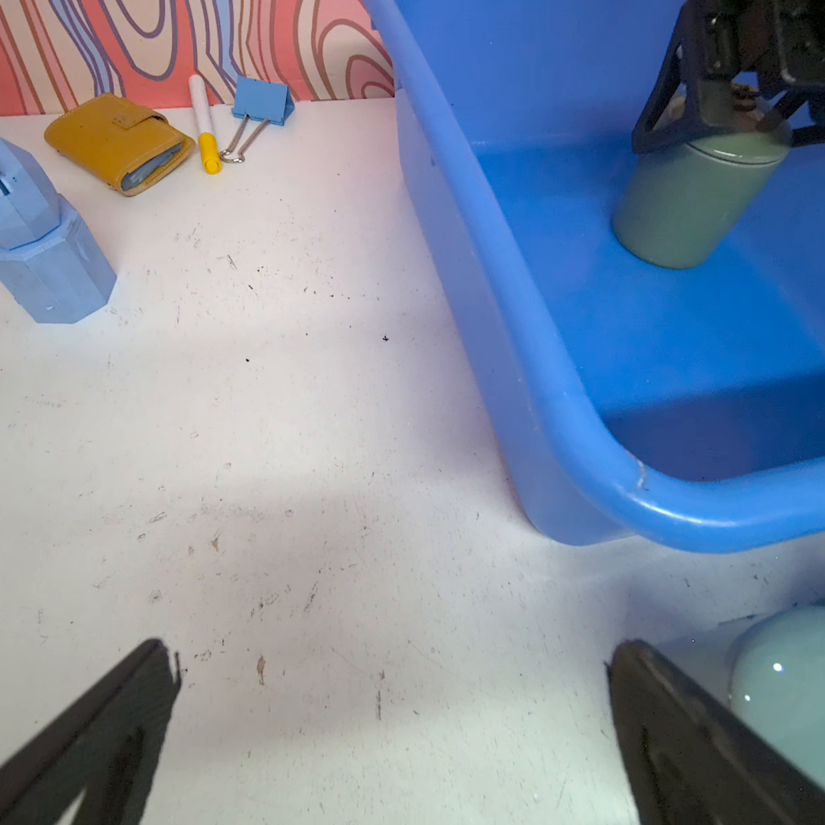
Q: Find a grey-green tea canister and give the pixel. If something is missing from the image, reply 'n/a'.
A: (685, 201)
